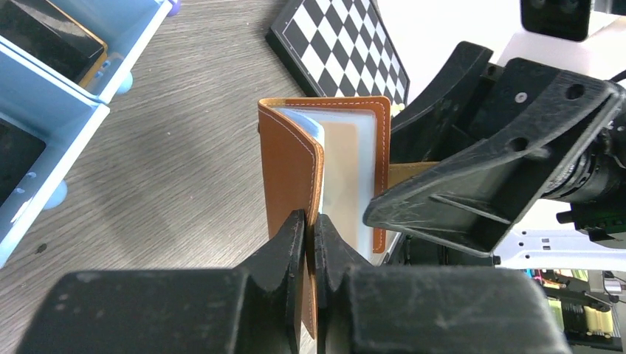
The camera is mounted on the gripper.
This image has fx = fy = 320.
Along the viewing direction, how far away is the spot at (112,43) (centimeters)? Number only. 20
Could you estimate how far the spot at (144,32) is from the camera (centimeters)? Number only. 16
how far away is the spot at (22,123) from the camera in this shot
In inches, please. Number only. 7
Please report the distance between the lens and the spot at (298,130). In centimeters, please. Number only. 13
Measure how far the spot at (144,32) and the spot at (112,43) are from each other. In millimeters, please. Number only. 60
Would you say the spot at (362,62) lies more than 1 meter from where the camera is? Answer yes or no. no
